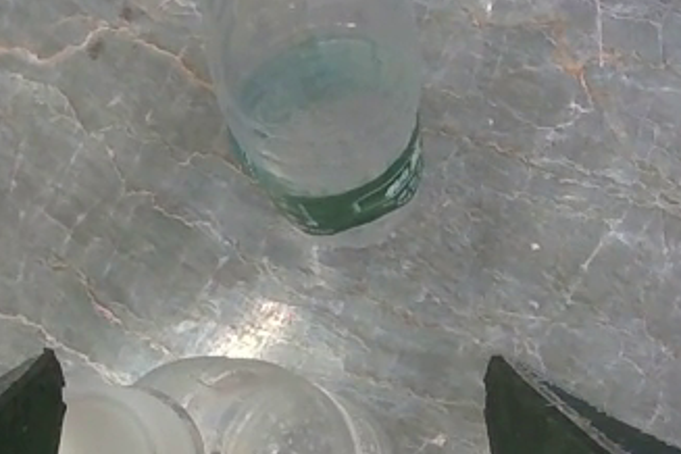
Prompt: Would a 0.05 m forward shift leave the gripper's fingertips beyond the very short bottle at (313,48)?
A: No B: Yes
Response: A

Prompt: How should the gripper move laterally to back off from the very short bottle: to the right or to the left?
A: left B: right
Response: A

